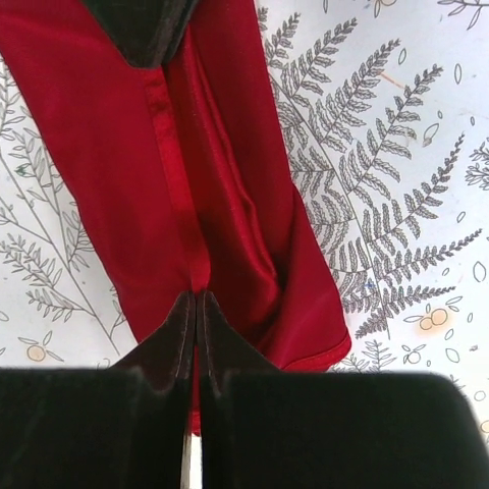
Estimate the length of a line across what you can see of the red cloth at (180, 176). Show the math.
Actual size ≈ 8.6 cm
Endpoints: (78, 206), (284, 146)
Size in the image = √((284 − 78)² + (206 − 146)²) = 215 px
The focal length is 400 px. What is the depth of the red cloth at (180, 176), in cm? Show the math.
Distance = focal length × actual size / size in the image = 400 × 8.6 / 215 = 16.0 cm
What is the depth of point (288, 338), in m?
0.168
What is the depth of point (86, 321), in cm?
19.1
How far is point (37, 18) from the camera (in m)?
0.140
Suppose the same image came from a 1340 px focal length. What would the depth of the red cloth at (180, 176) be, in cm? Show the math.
Distance = focal length × actual size / size in the image = 1340 × 8.6 / 215 = 53.6 cm
